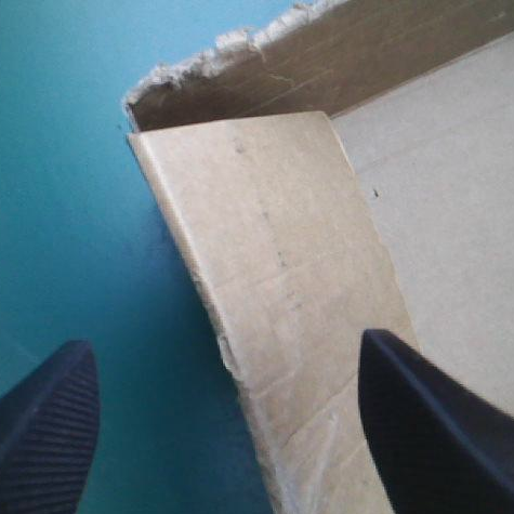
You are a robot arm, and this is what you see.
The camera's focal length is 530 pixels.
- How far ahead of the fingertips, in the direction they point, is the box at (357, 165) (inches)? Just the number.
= 5.0
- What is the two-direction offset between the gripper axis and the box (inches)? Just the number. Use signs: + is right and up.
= (2.3, 0.7)
